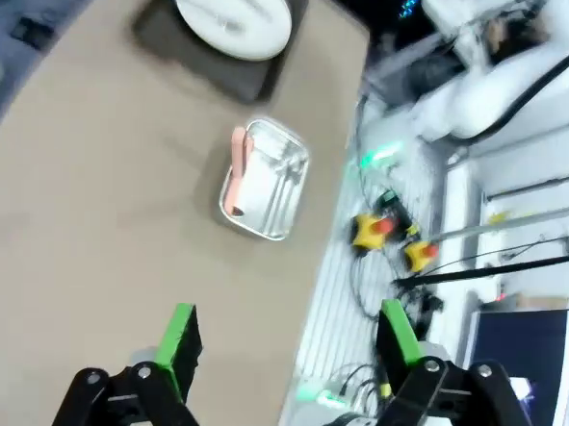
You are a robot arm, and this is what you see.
Depth reading at the table seen at (93, 201)? In millimeters, please. Roughly is fine. Say it as you would aloud.

four hundred forty-three millimetres

In terms of distance to the camera, which is greater: pixel (0, 158) or the plate seen at (232, 12)?

the plate seen at (232, 12)

I want to know how far pixel (156, 63) is from the camera. In millimeters, please. Roughly is fine. Say it as you would aloud.

five hundred thirty-two millimetres

Which is farther out, pixel (296, 152) or pixel (37, 334)?

pixel (296, 152)

